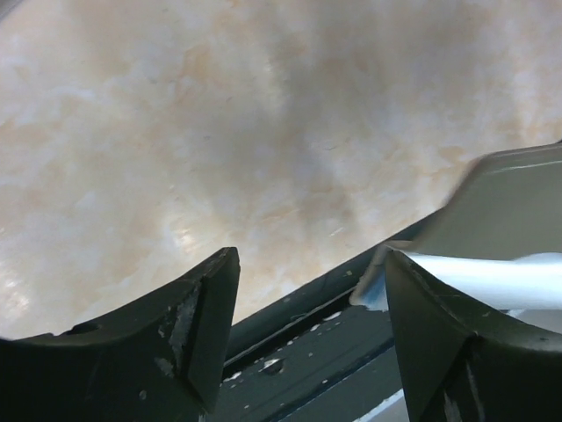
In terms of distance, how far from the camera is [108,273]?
253 millimetres

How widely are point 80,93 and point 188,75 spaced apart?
0.061 meters

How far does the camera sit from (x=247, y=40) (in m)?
0.244

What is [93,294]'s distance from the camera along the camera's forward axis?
0.253 m

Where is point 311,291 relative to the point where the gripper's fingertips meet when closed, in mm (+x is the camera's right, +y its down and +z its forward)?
(14, 46, 162)

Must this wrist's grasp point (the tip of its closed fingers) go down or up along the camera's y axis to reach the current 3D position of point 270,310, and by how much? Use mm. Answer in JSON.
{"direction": "down", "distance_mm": 59}

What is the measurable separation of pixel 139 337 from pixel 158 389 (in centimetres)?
1.3

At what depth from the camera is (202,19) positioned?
233 mm

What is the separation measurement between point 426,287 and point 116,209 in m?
0.204

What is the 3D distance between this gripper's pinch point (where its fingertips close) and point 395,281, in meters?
0.036

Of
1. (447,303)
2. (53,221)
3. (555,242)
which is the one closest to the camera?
(447,303)

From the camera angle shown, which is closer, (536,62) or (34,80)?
(34,80)

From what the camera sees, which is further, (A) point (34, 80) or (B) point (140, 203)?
(B) point (140, 203)

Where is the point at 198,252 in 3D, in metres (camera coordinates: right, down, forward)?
(-0.057, 0.029, 0.268)

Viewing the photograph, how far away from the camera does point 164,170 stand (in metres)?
0.247

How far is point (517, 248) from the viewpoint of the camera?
0.124m

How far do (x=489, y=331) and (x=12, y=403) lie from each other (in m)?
0.074

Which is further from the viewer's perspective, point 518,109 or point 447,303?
point 518,109

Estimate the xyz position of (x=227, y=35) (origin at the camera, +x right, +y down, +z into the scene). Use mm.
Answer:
(-33, -110, 239)

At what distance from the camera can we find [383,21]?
0.884ft

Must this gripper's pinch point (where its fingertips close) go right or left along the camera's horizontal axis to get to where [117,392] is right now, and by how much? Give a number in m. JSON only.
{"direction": "left", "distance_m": 0.036}

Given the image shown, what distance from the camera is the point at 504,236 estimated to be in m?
0.115

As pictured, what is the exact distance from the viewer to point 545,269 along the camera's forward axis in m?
0.145

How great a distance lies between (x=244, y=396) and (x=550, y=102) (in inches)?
15.18

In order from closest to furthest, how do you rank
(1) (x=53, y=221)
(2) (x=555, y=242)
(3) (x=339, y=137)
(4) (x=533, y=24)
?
(2) (x=555, y=242) → (1) (x=53, y=221) → (3) (x=339, y=137) → (4) (x=533, y=24)

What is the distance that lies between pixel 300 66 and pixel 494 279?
18.4 cm

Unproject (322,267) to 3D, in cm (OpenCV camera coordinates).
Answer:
(3.4, 4.6, 30.5)
